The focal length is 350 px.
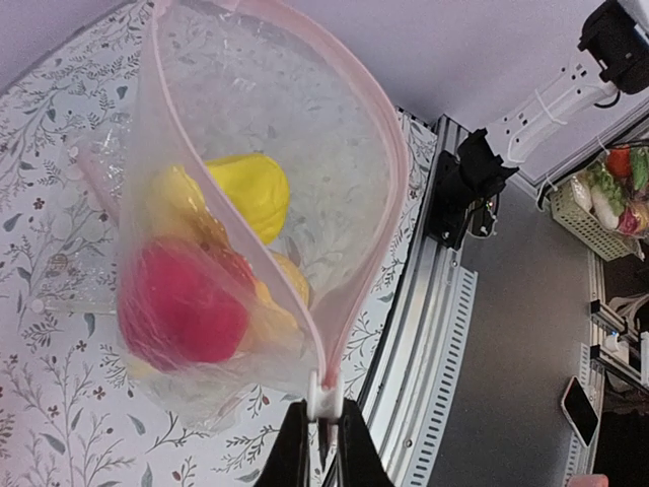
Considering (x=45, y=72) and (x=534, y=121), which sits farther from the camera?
(x=45, y=72)

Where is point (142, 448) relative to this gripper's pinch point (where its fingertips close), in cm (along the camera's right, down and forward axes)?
(-18.7, 16.8, 18.9)

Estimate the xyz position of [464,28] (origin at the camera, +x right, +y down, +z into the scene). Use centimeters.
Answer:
(25.8, -37.7, 50.5)

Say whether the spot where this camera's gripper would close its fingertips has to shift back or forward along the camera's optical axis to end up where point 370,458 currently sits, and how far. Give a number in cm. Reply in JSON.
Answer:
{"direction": "back", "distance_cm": 3.0}

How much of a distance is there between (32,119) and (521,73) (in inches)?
33.31

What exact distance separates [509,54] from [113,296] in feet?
2.403

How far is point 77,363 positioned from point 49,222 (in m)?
0.177

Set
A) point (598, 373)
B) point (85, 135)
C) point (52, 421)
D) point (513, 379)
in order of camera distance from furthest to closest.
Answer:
point (598, 373) > point (513, 379) > point (85, 135) > point (52, 421)

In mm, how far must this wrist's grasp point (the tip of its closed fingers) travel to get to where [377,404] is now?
336

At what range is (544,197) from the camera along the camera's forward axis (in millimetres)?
687

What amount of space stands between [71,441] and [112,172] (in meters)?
0.329

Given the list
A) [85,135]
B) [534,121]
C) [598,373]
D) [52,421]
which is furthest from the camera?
[598,373]

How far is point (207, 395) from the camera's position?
321 millimetres

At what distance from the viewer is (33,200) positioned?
339 millimetres

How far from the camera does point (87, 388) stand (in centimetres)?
28.8

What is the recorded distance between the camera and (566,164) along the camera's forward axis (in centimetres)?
61.5

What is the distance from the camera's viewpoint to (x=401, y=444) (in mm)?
373

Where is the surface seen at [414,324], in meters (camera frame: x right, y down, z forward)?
(0.126, 0.115, 0.448)

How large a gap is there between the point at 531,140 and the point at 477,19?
27.7cm

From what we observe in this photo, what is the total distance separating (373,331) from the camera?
42.5cm

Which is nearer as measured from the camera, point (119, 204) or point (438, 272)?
point (119, 204)

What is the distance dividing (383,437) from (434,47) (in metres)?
0.646

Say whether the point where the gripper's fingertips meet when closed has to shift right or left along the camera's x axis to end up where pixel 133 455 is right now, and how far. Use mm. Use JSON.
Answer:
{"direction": "left", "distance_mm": 197}

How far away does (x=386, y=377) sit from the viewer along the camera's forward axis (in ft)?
1.327

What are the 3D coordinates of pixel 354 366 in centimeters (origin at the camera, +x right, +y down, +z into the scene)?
(4.1, 15.5, 39.9)

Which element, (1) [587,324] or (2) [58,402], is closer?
(2) [58,402]

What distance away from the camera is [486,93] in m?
0.602
